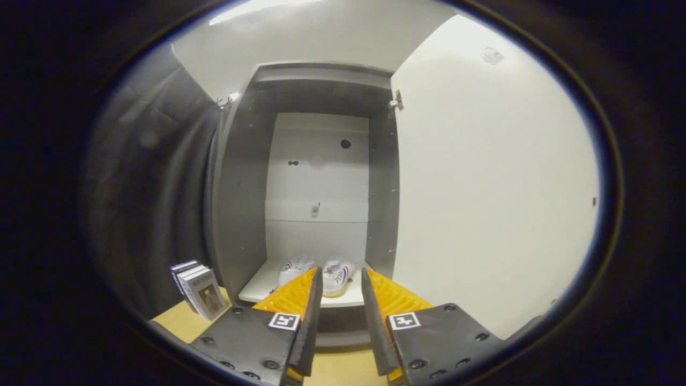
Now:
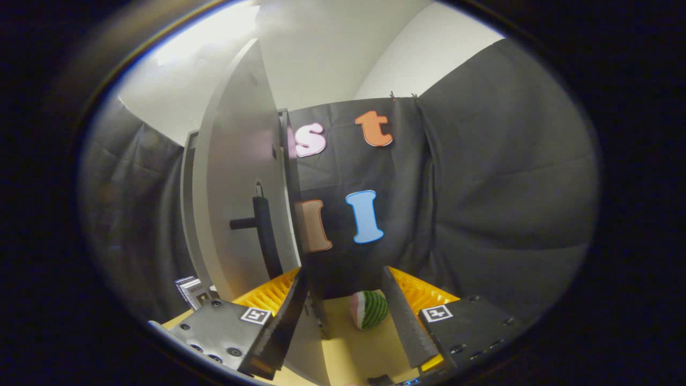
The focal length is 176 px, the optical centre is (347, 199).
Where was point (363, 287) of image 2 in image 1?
hidden
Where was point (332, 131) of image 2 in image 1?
hidden
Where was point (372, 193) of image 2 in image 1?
hidden
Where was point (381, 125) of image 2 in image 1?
hidden
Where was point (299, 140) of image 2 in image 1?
hidden
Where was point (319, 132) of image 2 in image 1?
hidden
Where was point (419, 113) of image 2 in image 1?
hidden
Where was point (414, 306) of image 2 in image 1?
on the gripper
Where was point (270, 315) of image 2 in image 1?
on the gripper
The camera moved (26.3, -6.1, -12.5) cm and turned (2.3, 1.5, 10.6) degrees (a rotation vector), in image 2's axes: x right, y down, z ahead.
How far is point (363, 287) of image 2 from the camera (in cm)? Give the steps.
Same point in image 1: hidden, so can't triangulate
Estimated depth ≈ 88.2 cm
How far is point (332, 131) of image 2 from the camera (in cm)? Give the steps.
Same point in image 1: hidden, so can't triangulate
Estimated depth ≈ 93.5 cm
